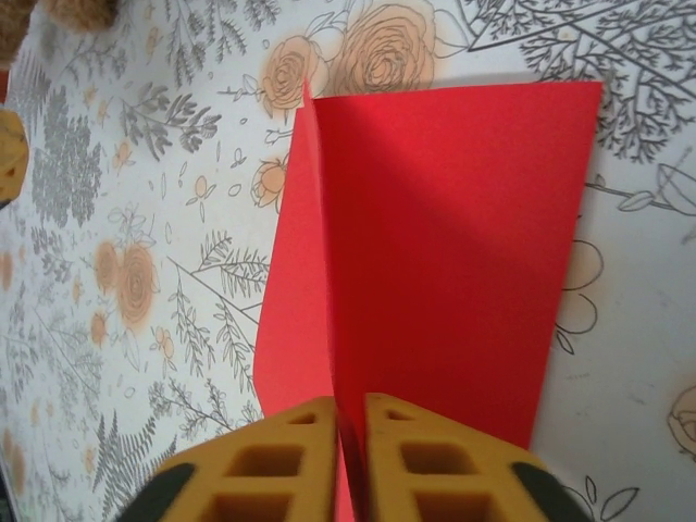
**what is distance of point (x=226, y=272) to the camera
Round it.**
about 17cm

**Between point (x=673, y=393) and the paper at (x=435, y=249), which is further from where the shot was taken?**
the paper at (x=435, y=249)

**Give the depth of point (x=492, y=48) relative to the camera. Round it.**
about 10cm

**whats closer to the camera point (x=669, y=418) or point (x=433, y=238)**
point (x=669, y=418)

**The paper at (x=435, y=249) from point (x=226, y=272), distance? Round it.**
about 10cm

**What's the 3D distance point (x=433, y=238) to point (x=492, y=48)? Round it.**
about 5cm

